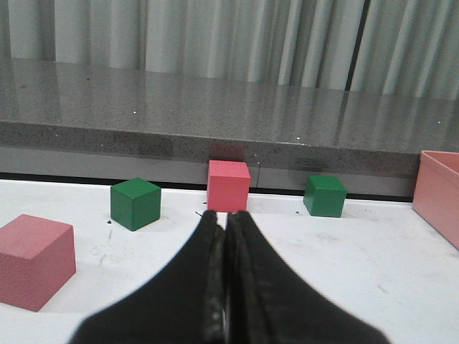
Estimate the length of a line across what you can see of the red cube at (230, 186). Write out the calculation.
Actual span ≈ 6.1 cm
Edges: (207, 185), (249, 187)
Apparent span = √((249 - 207)² + (187 - 185)²) = 42 px
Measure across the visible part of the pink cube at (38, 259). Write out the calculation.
Actual span ≈ 8.9 cm
Edges: (38, 217), (38, 310)
Apparent span = 310 - 217 = 93 px
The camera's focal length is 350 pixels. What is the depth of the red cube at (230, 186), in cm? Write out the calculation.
Distance = focal length · actual span / apparent span = 350 · 6.1 / 42 = 50.8 cm
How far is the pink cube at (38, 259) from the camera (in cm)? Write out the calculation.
Distance = focal length · actual span / apparent span = 350 · 8.9 / 93 = 33.5 cm
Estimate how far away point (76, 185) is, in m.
0.563
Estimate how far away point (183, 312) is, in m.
0.061
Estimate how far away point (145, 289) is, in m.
0.071
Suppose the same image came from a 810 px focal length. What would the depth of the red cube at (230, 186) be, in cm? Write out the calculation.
Distance = focal length · actual span / apparent span = 810 · 6.1 / 42 = 117.6 cm
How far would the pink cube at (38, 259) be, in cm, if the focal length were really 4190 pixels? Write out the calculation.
Distance = focal length · actual span / apparent span = 4190 · 8.9 / 93 = 401.0 cm
